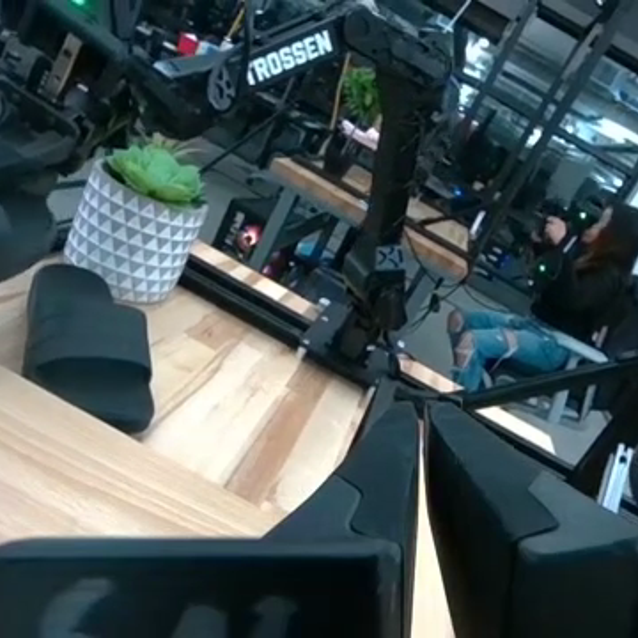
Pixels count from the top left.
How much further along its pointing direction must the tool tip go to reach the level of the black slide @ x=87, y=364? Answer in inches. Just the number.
12.7

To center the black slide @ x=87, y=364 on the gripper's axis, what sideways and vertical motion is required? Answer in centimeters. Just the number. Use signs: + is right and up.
(-23.2, -13.0)

